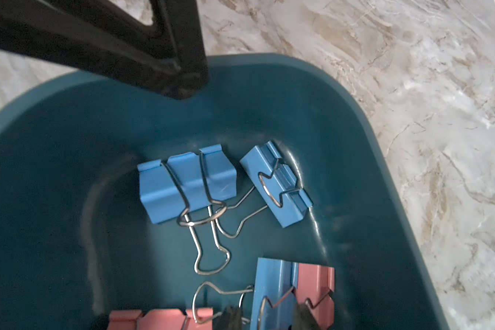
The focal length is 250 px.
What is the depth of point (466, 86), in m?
0.271
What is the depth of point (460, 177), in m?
0.234
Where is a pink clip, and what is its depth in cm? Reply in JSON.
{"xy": [160, 323], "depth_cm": 12.3}
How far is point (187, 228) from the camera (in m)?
0.149
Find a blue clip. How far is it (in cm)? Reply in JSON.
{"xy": [274, 179], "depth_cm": 15.4}
